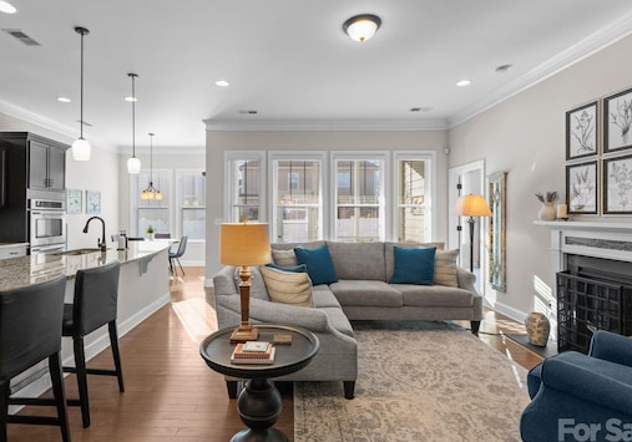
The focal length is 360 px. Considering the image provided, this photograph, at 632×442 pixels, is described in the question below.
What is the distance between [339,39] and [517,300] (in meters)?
3.63

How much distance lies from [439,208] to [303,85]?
326cm

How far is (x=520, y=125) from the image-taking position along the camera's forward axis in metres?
4.46

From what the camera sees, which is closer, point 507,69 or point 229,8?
point 229,8

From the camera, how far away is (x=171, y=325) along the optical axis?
4036 mm

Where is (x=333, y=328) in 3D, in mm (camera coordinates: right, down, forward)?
(114, 784, 2656)

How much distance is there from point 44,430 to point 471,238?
4.86 metres

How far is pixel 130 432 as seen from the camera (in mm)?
2073

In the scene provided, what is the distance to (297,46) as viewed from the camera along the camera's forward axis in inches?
132

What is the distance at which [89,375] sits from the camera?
276 cm

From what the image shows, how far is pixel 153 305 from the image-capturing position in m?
4.51

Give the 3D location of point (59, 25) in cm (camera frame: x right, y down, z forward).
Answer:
(-215, -164, 279)

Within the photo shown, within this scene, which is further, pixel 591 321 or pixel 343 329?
pixel 591 321

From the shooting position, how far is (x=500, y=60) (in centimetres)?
386

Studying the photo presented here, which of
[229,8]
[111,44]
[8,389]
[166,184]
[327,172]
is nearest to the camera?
[8,389]

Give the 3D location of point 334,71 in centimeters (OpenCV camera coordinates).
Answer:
(19, -168, 401)

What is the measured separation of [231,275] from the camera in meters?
2.72

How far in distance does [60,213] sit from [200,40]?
13.0 feet

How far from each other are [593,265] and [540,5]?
223 centimetres

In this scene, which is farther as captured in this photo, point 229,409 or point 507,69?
point 507,69

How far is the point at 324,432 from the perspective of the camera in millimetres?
2127

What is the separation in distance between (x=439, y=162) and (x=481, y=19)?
343 centimetres

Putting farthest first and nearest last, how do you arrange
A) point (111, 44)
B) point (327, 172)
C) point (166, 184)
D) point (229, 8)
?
point (166, 184) → point (327, 172) → point (111, 44) → point (229, 8)
